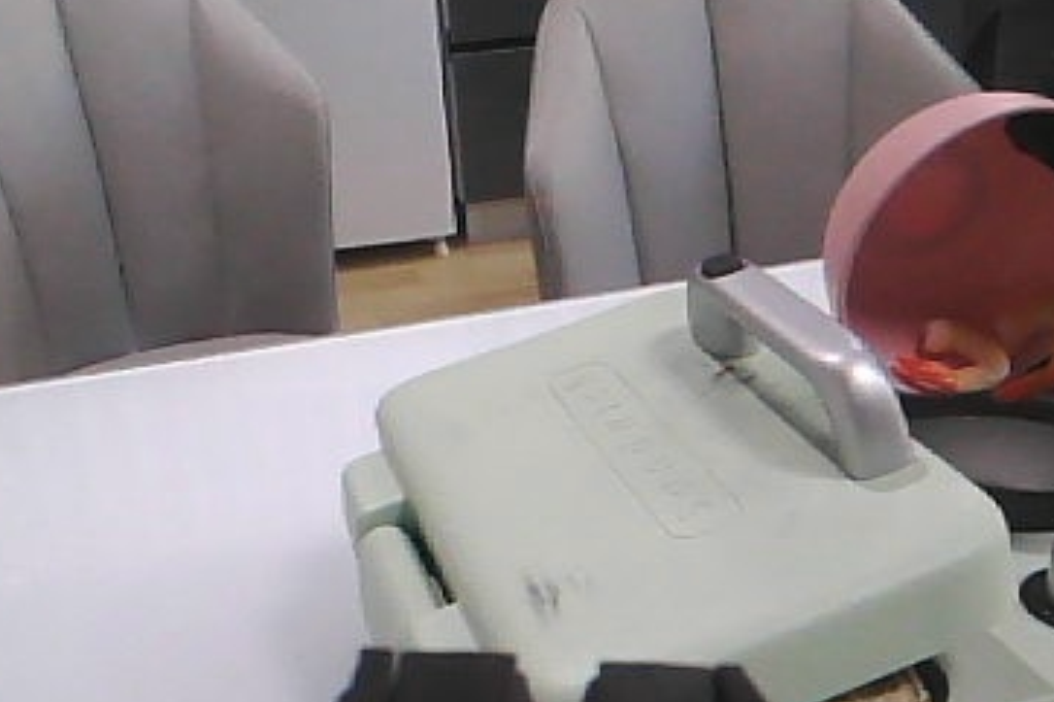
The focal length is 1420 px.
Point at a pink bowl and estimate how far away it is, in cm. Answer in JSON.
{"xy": [959, 228], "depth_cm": 61.1}
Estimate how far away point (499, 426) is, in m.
0.560
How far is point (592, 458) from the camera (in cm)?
52.1
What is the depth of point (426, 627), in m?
0.475
